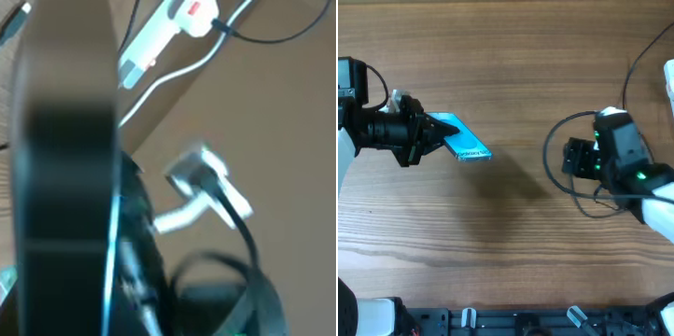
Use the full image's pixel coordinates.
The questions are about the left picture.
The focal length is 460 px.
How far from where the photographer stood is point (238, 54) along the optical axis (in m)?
0.99

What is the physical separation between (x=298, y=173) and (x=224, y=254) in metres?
0.21

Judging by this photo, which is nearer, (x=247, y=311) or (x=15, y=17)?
(x=247, y=311)

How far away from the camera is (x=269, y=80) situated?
38.65 inches

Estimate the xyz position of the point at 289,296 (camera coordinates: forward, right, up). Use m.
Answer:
(0.961, 0.221, -0.242)

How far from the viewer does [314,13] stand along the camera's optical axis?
3.184 feet

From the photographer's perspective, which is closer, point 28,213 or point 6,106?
point 28,213

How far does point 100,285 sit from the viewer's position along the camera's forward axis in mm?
57

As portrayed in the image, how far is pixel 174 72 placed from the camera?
817mm

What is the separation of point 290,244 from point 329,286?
9.7 centimetres

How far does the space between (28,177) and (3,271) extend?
0.83 m

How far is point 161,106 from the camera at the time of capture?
0.92 metres

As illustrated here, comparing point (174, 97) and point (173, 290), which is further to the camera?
point (174, 97)

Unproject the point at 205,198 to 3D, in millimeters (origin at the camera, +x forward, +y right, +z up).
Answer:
(351, 25, -22)

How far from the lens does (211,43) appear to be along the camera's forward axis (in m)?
0.89

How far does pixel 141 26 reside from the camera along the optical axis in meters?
0.57

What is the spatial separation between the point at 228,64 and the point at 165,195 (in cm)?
30.2

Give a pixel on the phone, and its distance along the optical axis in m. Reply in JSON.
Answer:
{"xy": [64, 148], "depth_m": 0.049}
